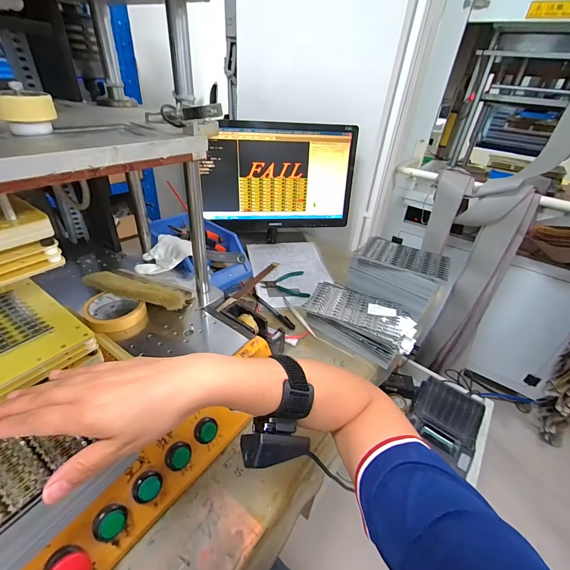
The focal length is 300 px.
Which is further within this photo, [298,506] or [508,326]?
[508,326]

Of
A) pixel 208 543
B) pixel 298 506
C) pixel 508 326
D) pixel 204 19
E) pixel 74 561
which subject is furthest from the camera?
pixel 204 19

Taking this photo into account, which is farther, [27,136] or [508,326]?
[508,326]

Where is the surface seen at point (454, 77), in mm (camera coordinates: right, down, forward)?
(883, -1077, 1579)

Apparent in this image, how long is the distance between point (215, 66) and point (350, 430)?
98.56 inches

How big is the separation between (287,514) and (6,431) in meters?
0.333

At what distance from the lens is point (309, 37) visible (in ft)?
2.771

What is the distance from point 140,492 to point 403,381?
649 mm

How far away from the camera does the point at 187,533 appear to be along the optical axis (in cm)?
35.9

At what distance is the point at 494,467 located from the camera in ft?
3.912

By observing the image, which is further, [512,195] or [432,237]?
[432,237]

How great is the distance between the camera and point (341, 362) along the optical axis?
591mm

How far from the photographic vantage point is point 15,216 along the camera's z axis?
0.912 ft

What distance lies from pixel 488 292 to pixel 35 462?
1.175 m

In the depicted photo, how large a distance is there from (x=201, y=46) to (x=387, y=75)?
1.808 m

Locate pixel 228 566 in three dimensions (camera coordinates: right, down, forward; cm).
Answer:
(-6.2, 31.3, 33.7)

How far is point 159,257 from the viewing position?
0.662 m

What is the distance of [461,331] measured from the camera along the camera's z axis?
3.619 feet

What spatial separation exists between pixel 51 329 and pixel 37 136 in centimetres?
21.7

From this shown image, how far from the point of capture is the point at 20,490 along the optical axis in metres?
0.249

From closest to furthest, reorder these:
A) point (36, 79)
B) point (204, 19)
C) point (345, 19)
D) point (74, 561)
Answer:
point (74, 561) < point (36, 79) < point (345, 19) < point (204, 19)

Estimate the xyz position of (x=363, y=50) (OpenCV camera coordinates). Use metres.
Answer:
(0.204, -0.612, 0.793)

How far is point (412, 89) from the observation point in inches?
34.68
